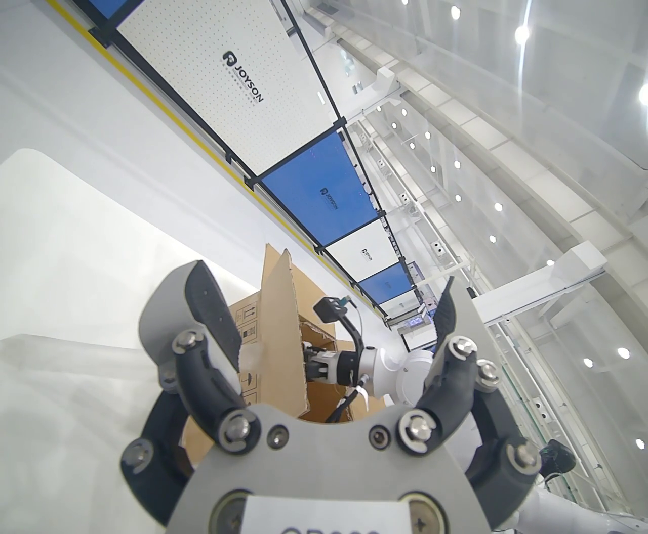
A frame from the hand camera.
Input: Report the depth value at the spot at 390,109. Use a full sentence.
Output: The depth of the spot at 390,109 is 885.2 cm.
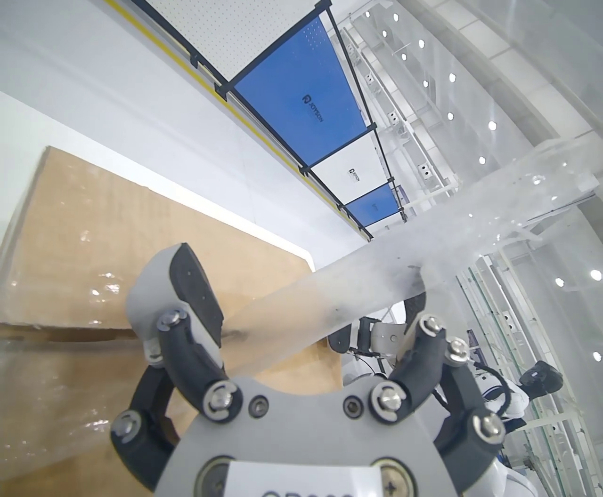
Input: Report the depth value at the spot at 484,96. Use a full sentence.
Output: The depth of the spot at 484,96 is 597.0 cm.
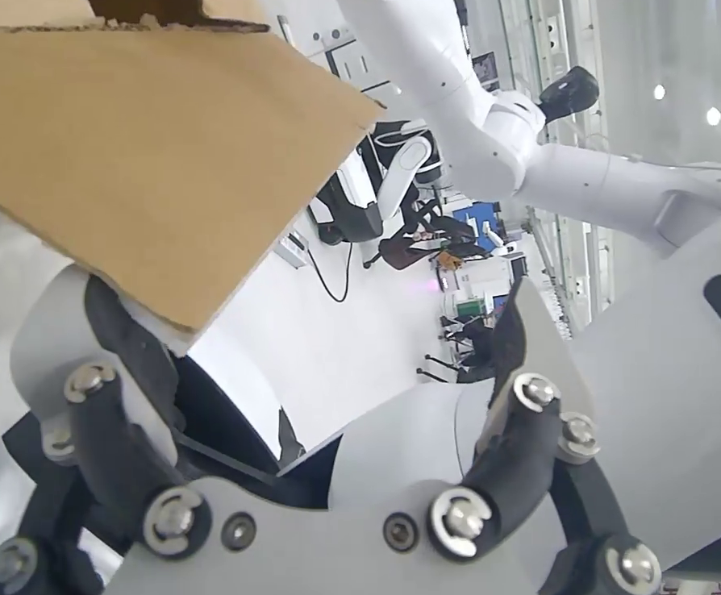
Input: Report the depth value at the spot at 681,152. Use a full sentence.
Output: The depth of the spot at 681,152 is 517.2 cm.
